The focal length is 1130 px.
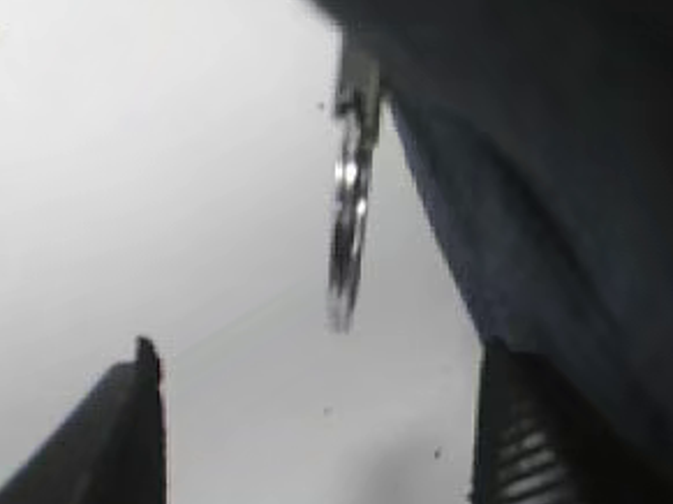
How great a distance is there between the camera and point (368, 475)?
177 millimetres

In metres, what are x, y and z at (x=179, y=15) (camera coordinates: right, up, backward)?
(-0.031, 0.047, -0.221)

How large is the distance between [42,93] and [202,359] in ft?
0.22

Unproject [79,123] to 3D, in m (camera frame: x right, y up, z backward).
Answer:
(-0.049, 0.024, -0.215)

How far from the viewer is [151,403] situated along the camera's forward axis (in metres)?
0.11

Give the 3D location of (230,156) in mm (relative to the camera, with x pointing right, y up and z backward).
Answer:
(-19, 17, -205)

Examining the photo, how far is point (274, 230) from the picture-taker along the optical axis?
19.7cm

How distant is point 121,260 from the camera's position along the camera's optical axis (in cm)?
20.1

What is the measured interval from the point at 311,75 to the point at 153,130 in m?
0.03

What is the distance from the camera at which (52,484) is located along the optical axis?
0.09 m

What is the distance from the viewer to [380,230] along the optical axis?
192mm

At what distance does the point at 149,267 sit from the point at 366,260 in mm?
39

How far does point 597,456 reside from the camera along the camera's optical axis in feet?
0.32

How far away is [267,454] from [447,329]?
3.5cm

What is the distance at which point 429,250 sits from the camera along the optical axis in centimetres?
18.9

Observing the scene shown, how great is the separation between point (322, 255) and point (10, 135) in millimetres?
69

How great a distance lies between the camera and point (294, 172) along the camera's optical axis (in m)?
0.20

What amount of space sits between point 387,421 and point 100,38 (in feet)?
0.32
